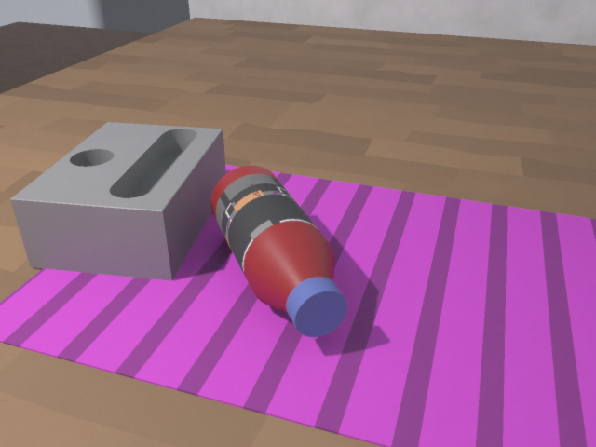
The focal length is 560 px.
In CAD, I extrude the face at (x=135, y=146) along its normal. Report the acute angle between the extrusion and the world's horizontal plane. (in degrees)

90°

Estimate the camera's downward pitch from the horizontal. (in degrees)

31°

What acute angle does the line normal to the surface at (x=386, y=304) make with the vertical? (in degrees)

0°

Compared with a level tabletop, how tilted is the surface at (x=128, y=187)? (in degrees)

90°

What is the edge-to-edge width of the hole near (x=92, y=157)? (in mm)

31 millimeters

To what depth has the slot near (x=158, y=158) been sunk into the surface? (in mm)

20 millimeters

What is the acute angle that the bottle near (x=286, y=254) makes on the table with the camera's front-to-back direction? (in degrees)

21°

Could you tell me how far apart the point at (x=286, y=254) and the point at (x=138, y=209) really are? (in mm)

99 millimeters

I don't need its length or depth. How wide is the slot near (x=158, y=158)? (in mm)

28 millimeters

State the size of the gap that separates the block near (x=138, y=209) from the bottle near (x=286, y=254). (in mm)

12 millimeters

